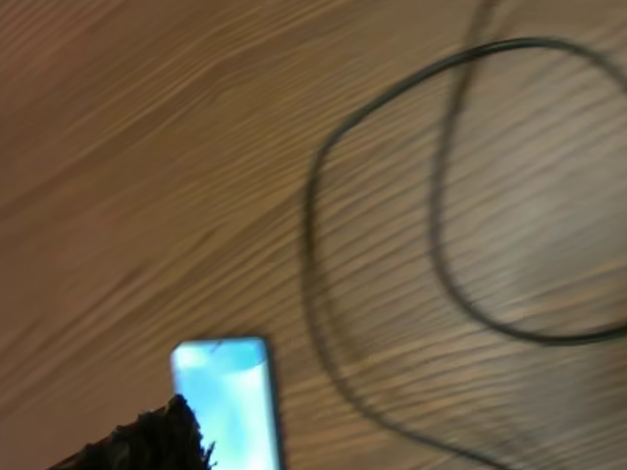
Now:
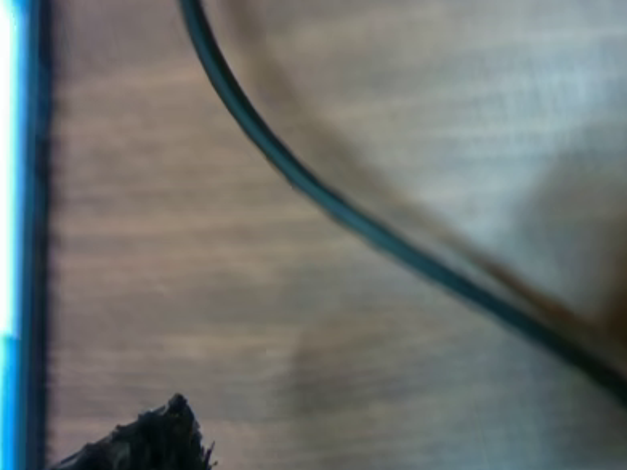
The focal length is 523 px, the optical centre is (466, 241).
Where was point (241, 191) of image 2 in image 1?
[357, 419]
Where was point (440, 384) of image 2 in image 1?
out of view
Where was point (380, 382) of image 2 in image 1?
out of view
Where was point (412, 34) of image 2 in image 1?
[408, 355]
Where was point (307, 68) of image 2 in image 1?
[373, 371]
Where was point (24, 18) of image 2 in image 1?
[264, 369]
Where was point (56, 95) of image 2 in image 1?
[278, 394]
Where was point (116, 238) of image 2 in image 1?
[311, 446]
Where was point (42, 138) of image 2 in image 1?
[277, 412]
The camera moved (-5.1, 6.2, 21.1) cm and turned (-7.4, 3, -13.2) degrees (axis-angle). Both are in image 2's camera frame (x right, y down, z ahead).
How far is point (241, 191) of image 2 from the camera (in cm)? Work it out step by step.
Same point in image 1: (357, 419)
Lens distortion: small
Corrected for the turn = (357, 419) rotated by (7.4, -3, 13.2) degrees = (303, 317)
Disparity in y = 317 − 191 = 126 px
Pixels from centre = 317 − 241 = 76 px
Depth = (focal length × move down − pixels from centre × move ahead) ÷ disparity = (523 × 6.2 − 76 × 21.1) ÷ 126 = (3242.6 − 1603.6) ÷ 126 = 1639 ÷ 126 = 13.0 cm
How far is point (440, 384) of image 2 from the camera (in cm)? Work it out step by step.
Same point in image 1: out of view, so can't triangulate
Estimated depth ≈ 11.9 cm
